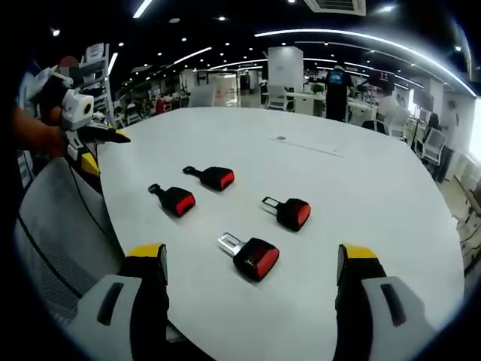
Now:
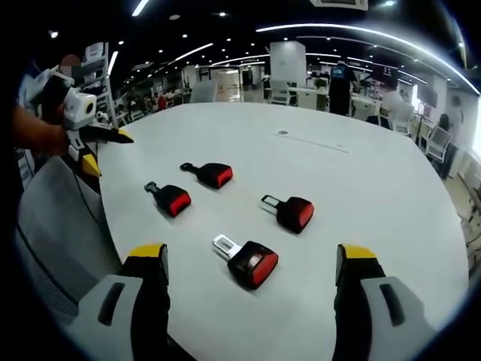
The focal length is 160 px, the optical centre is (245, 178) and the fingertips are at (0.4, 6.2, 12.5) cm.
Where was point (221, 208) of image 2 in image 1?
[224, 209]
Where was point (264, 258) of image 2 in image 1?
[266, 252]
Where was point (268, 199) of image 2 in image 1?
[268, 201]
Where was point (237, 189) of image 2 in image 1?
[239, 191]
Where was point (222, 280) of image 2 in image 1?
[227, 275]
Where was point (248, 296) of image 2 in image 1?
[251, 289]
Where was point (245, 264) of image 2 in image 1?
[250, 258]
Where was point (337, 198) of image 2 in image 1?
[332, 199]
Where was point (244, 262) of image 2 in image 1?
[249, 256]
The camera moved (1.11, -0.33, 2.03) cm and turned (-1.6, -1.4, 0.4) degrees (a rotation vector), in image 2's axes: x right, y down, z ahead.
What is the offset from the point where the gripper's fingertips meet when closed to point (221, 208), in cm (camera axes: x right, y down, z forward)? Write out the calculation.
Same point in image 1: (224, 209)
Lens distortion: small
Corrected for the turn = (224, 209) rotated by (1.6, 1.4, -0.4) degrees = (228, 204)
Shift in x = 228 - 221 = 7 px, too small to triangulate
Depth ≈ 28.4 cm
Right of the camera ≈ -4.4 cm
Down from the camera ≈ 5.6 cm
Offset = (right, down, depth) - fingertips = (-4.4, 5.6, 28.4) - (0.4, 6.2, 12.5) = (-4.8, -0.6, 15.9) cm
Is that point where the fingertips would close? no
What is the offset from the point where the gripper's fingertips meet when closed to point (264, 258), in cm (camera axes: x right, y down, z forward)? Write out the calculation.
Same point in image 1: (266, 252)
Lens distortion: small
Corrected for the turn = (266, 252) rotated by (1.6, 1.4, -0.4) degrees = (270, 247)
Shift in y = 247 - 258 = -11 px
Pixels from centre = 247 - 178 = 69 px
Depth = (focal length × move down - pixels from centre × move ahead) / shift = (160 × (-0.33) - 69 × 2.03) / (-11) = (-52.8 - 140.07) / (-11) = -192.87 / (-11) = 17.5 cm
Right of the camera ≈ 2.2 cm
Down from the camera ≈ 9.7 cm
Offset = (right, down, depth) - fingertips = (2.2, 9.7, 17.5) - (0.4, 6.2, 12.5) = (1.8, 3.5, 5.0) cm
Is that point where the fingertips would close? no
